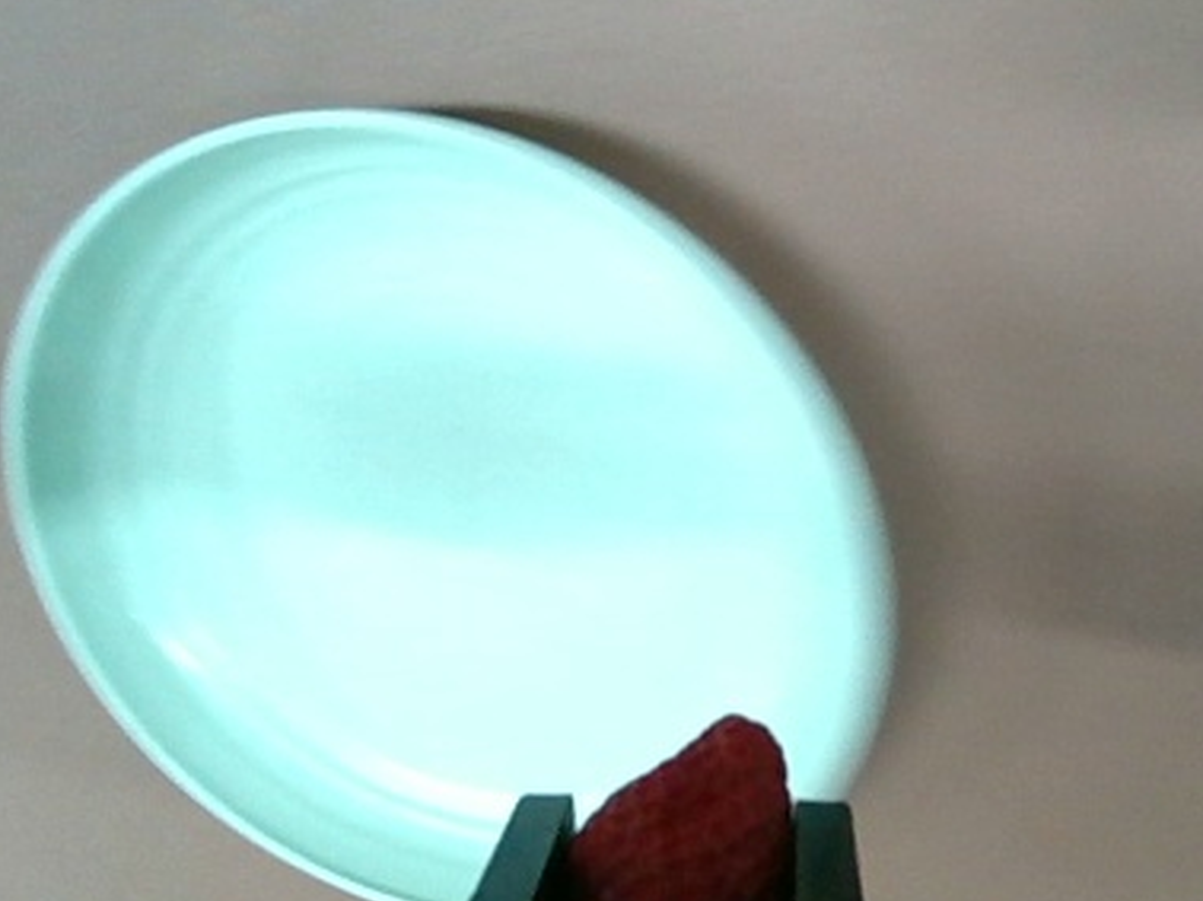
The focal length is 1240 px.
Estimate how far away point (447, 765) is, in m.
0.310
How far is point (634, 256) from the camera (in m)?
0.239
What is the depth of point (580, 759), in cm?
29.9
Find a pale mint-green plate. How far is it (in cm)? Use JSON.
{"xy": [364, 472], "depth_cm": 28.1}
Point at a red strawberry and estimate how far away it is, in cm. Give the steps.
Pixel: (689, 861)
Edge pixels: (574, 873), (790, 873)
Size in pixels = 790 − 574 = 216 px
Actual size ≈ 2.5 cm
Distance from the camera = focal length × actual size / size in pixels = 1240 × 2.5 / 216 = 14.4 cm
